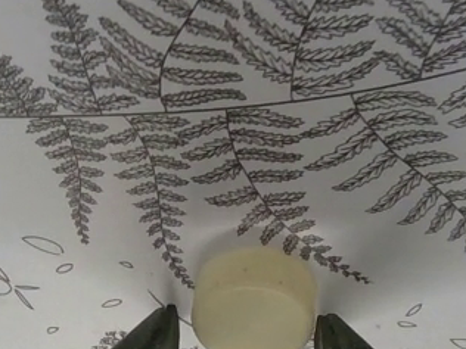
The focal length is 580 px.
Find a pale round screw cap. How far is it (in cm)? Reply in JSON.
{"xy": [257, 293], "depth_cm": 13.3}
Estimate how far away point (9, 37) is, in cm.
10.8
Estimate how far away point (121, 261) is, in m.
0.142
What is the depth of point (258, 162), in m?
0.123
